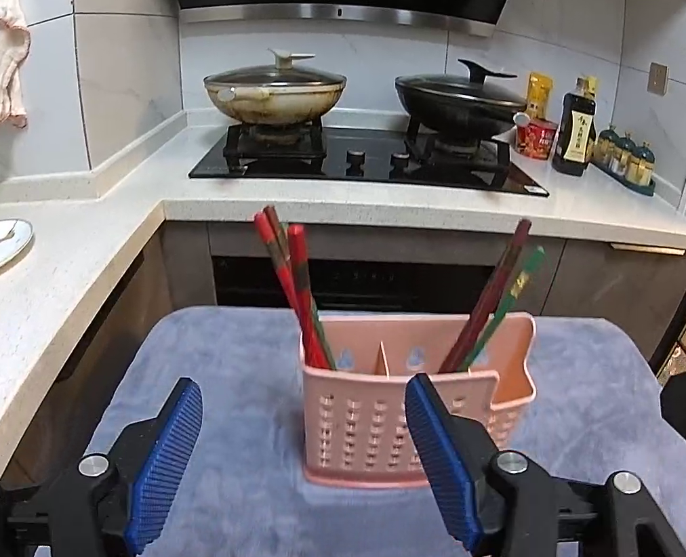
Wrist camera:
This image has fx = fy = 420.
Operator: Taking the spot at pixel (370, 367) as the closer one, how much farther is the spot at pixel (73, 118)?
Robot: 25.1cm.
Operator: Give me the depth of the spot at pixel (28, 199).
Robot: 65.4cm.
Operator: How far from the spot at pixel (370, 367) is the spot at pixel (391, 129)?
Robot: 99.4cm.
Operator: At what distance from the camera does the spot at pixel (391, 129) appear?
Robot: 118.1cm.
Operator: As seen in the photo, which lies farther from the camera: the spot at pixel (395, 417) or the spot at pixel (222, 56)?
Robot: The spot at pixel (222, 56).
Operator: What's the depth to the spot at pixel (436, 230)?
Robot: 74.8cm.
